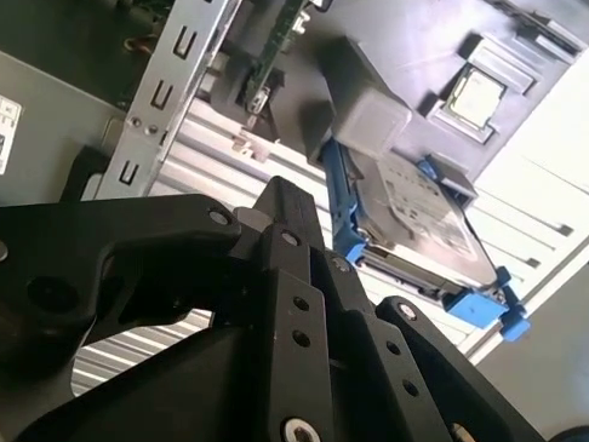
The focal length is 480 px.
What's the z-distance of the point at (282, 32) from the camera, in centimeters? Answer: 26.3cm, roughly.
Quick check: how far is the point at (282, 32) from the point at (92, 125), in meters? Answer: Straight line: 0.120m.
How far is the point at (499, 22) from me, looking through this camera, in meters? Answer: 0.328m from the camera.
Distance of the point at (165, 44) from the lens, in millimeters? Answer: Estimated at 170mm.
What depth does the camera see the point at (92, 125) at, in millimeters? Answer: Roughly 200mm.
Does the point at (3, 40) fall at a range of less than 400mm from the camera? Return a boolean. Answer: True
